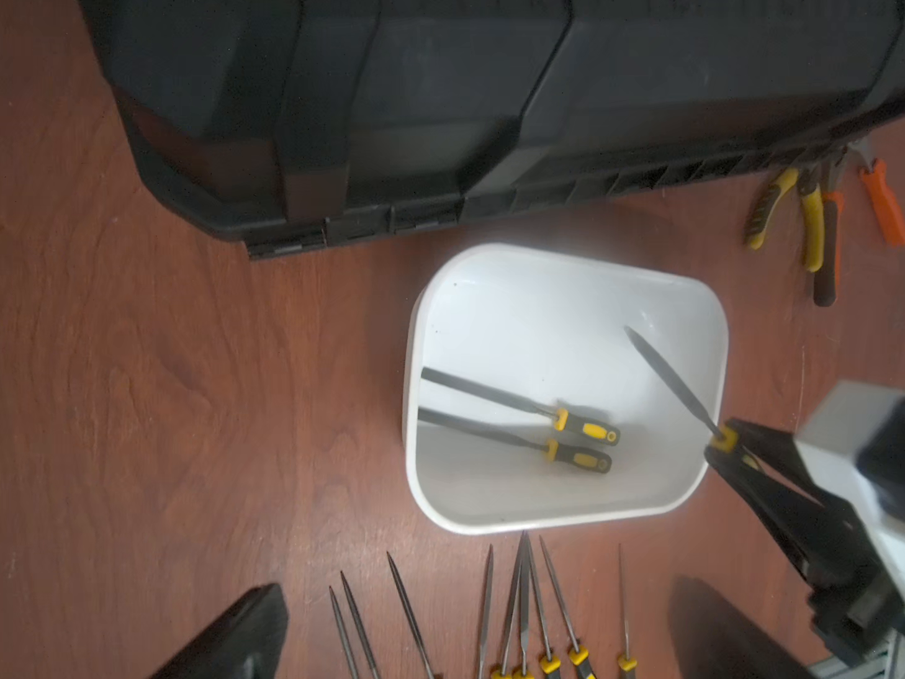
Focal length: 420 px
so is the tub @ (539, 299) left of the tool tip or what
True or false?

false

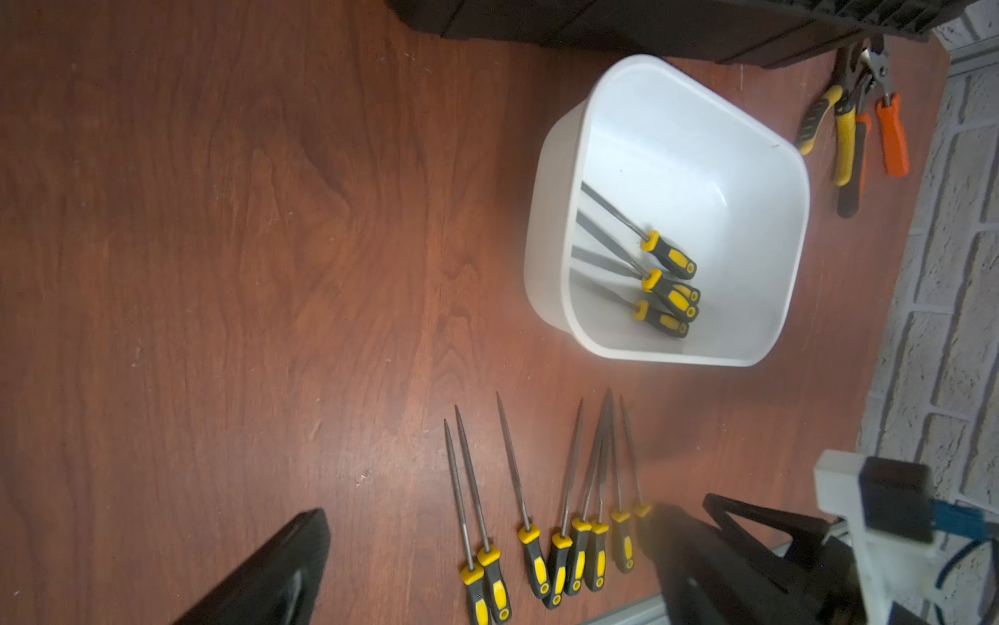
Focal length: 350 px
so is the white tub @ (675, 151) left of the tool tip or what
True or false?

false

